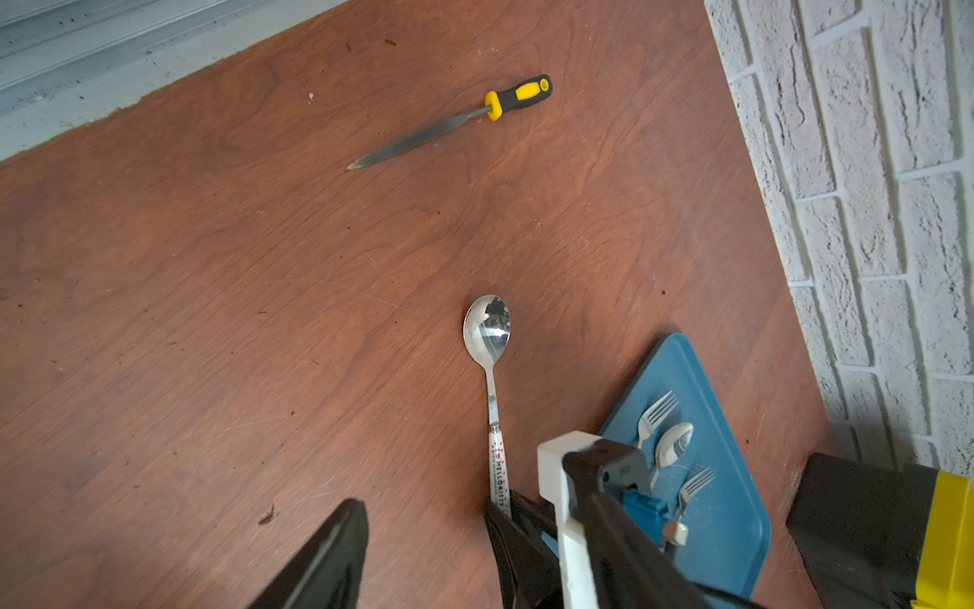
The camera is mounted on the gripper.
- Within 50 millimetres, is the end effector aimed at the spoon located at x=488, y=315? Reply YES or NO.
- YES
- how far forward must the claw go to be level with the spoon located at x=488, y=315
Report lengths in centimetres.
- 15.6 centimetres ahead.
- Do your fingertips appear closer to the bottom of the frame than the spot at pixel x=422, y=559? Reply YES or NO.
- NO.
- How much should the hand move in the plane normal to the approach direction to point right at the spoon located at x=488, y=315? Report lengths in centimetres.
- Move the gripper 0.6 centimetres to the right and 2.6 centimetres down.
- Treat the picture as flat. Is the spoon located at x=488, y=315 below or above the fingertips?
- In the picture, the spoon located at x=488, y=315 is above the fingertips.
